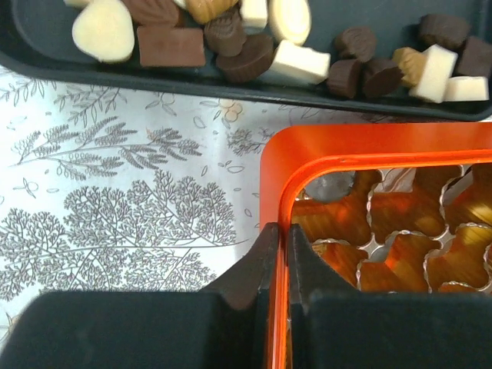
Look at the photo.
Does a rightward nudge carry the black tray near x=17, y=28 away from the centre or toward the centre of the image?
Toward the centre.
If the wrist turned the camera toward the black tray near x=17, y=28, would it be turning left or right?
Left.
